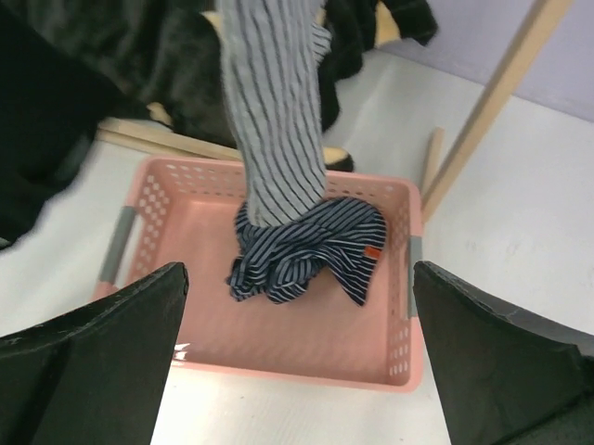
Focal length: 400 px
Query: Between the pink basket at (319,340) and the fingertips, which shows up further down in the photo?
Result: the pink basket at (319,340)
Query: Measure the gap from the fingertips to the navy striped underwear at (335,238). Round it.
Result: 0.28 meters
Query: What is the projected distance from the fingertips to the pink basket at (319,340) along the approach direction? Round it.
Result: 0.09 meters
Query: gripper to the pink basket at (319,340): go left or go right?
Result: right
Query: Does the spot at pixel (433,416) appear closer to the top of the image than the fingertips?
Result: no
